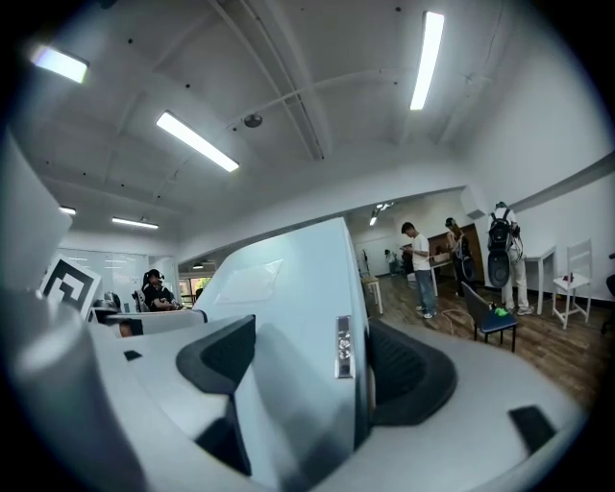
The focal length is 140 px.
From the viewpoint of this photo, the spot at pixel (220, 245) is 344.1 centimeters away.
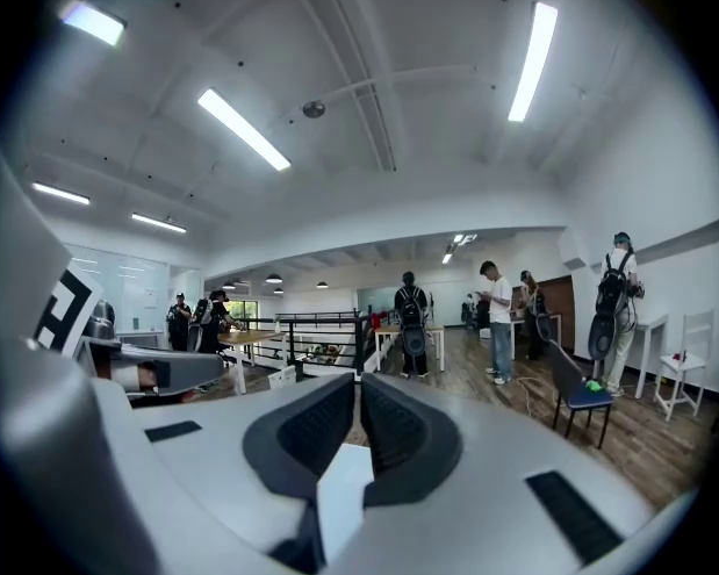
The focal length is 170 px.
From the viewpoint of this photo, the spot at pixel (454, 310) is 581.6 centimeters away.
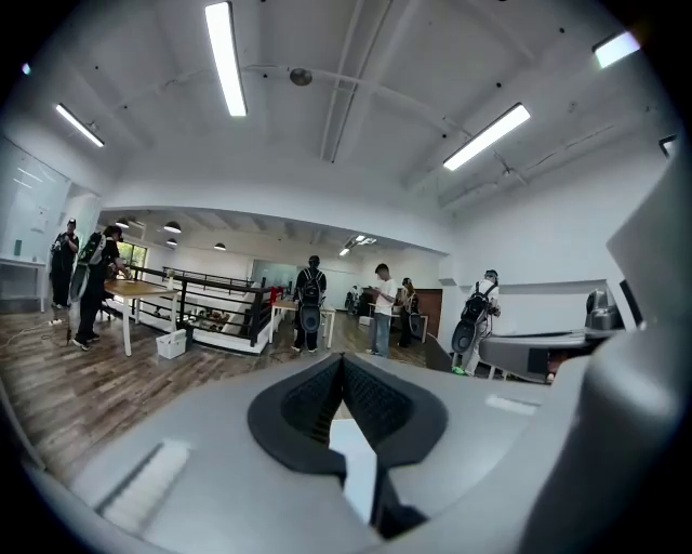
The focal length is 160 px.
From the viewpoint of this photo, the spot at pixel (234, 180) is 233.0 centimeters away.
